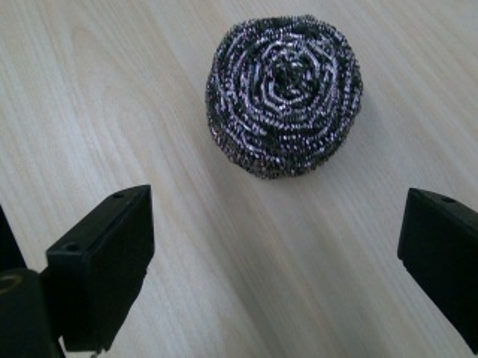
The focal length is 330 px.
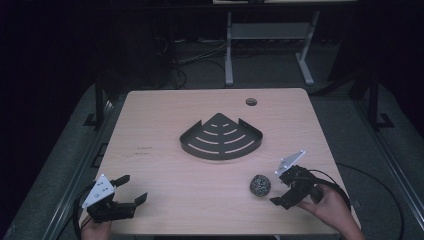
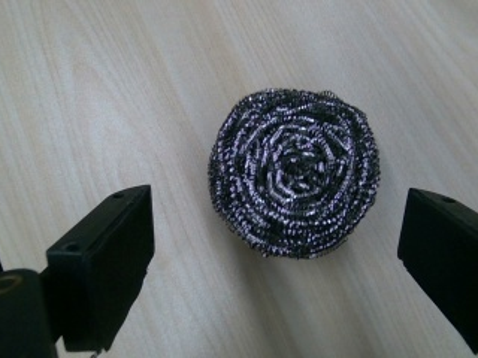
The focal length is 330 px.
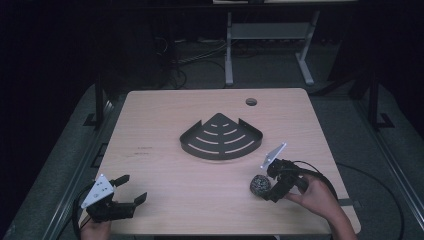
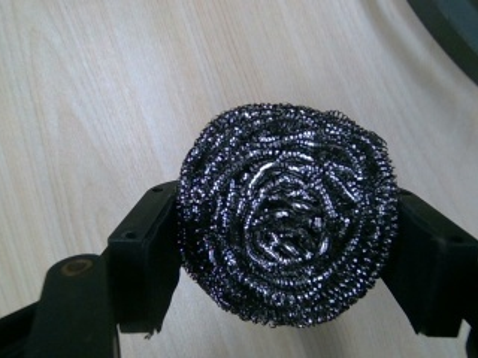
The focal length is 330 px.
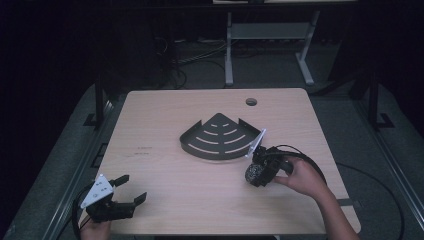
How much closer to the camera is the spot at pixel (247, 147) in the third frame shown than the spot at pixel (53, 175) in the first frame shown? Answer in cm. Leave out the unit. 4.9
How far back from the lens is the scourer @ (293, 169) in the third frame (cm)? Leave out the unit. 10.1
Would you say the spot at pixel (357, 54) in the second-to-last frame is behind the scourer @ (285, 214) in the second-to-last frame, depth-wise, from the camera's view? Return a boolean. True
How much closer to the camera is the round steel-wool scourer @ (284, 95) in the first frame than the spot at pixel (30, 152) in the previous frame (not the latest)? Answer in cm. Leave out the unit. 5.1
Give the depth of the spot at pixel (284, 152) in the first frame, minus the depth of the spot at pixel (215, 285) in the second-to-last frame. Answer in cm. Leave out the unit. 4.3
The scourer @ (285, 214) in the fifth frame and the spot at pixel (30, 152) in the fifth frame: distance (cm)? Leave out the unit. 15.0
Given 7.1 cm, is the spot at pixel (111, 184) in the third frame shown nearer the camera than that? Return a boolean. False
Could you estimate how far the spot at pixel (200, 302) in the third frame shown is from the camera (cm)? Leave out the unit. 13.9
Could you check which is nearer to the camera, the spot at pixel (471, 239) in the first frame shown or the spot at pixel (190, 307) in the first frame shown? spot at pixel (471, 239) in the first frame shown
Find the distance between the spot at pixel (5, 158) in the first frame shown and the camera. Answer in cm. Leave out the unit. 15.6
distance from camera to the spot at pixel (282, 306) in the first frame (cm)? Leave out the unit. 13.7
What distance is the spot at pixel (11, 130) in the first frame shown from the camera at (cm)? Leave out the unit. 15.8
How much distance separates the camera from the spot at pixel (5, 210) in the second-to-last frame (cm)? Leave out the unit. 16.2
